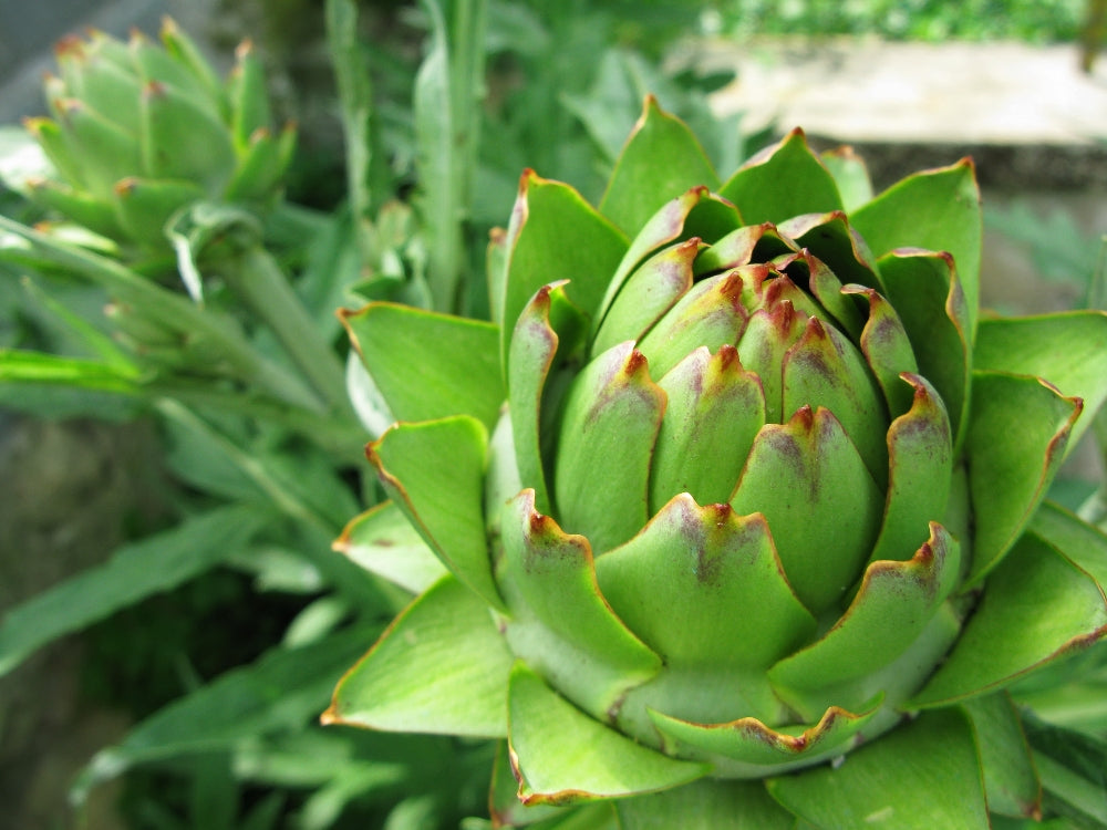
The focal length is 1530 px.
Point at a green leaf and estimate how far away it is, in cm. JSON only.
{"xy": [234, 708], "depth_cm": 51.6}
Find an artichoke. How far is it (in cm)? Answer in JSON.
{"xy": [154, 134], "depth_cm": 45.7}
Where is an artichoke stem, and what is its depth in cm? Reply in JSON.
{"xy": [289, 323], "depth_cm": 49.0}
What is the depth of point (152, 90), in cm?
45.4
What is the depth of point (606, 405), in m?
0.364
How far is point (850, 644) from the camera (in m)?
0.354
